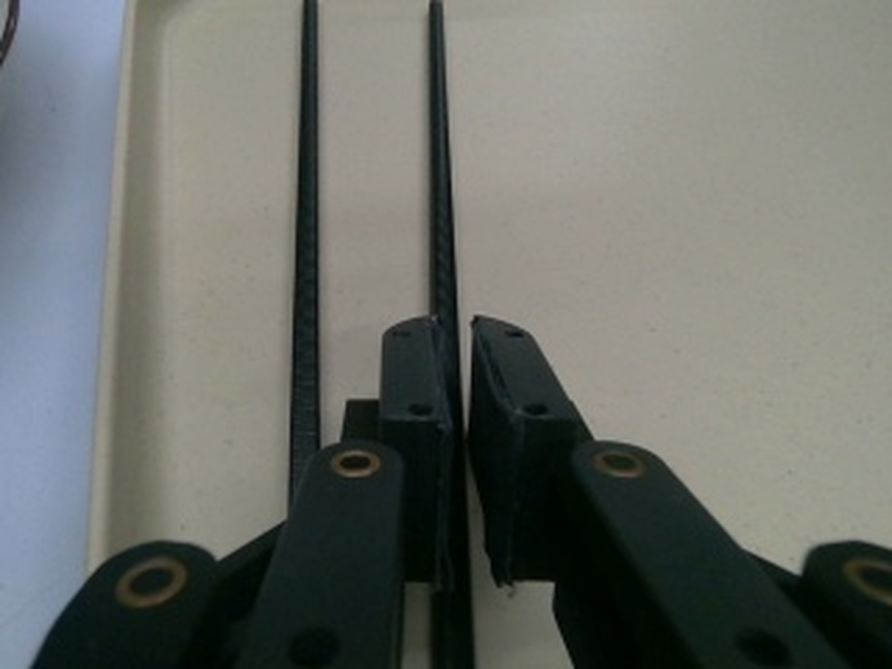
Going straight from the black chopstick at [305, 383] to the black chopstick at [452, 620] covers 1.9 inches.
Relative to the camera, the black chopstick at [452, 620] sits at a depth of 3.8 inches.
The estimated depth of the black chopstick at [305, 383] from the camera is 4.5 inches.
